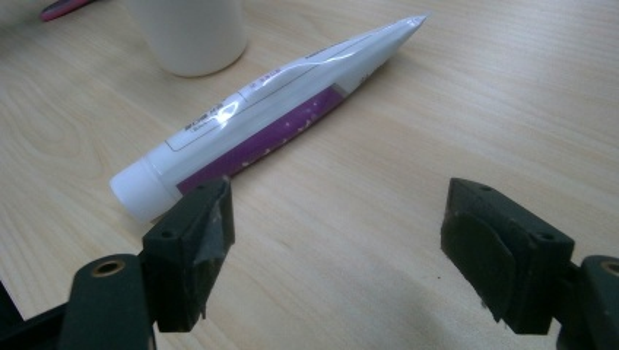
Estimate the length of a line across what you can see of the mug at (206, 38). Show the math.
Real size ≈ 6.8 cm
Endpoints: (143, 38), (245, 38)
Apparent size = 245 - 143 = 102 px
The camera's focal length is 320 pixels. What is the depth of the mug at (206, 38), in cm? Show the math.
Distance from the camera = focal length * real size / apparent size = 320 * 6.8 / 102 = 21.3 cm
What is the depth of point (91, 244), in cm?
15.6
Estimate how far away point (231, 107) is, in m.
0.16
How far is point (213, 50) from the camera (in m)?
0.21
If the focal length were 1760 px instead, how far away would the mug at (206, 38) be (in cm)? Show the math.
Distance from the camera = focal length * real size / apparent size = 1760 * 6.8 / 102 = 117.3 cm
